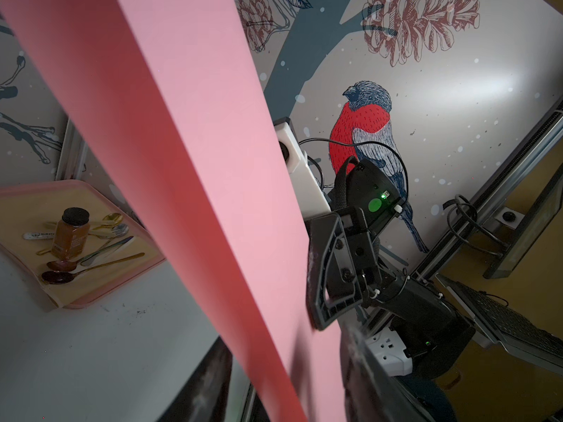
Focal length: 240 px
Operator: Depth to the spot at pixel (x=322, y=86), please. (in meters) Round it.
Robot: 0.57 m.
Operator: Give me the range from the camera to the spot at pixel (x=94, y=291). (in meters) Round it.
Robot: 0.52 m.
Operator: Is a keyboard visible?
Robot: Yes.
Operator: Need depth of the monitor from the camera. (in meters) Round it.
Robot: 0.41 m.
